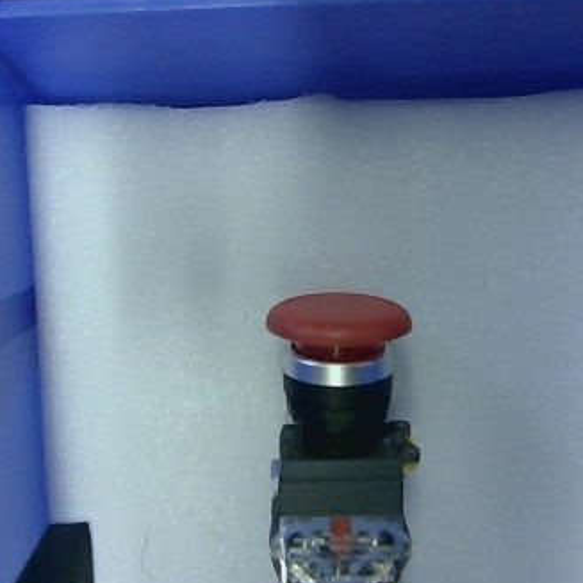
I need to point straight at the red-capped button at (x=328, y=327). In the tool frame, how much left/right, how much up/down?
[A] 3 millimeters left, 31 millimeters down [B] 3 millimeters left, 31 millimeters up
B
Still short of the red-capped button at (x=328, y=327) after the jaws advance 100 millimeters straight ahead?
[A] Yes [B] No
B
